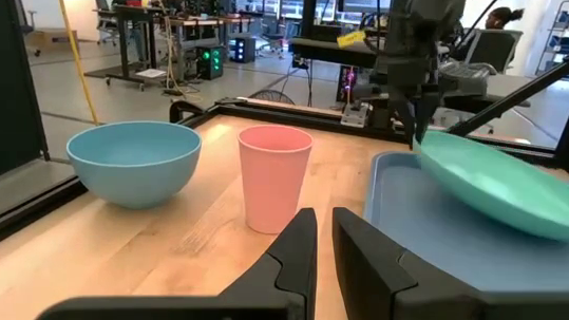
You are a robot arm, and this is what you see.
Question: What's the sideways direction that gets the gripper in line with the cup?
Answer: left

Question: Pretend the robot grabs the bowl at (134, 156) and brings it to the cup. Does the gripper carry it left or right in the frame?
Answer: right

